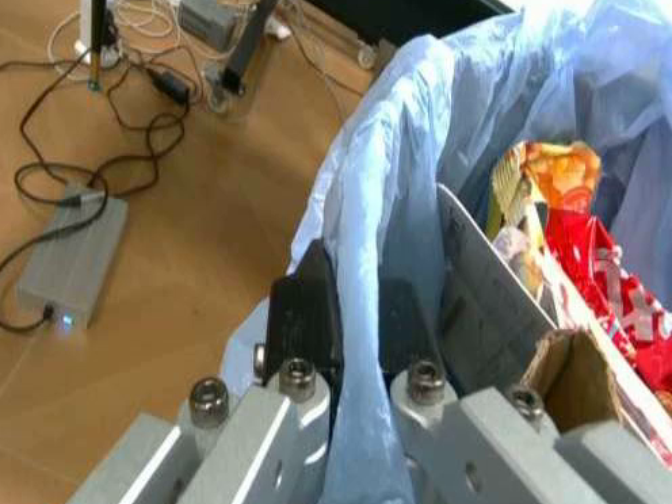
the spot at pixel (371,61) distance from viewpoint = 1.934 m
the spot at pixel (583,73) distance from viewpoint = 0.162 m
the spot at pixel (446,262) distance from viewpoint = 0.142 m
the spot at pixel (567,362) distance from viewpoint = 0.120 m
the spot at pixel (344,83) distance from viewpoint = 1.796 m
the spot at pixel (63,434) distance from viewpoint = 0.712 m
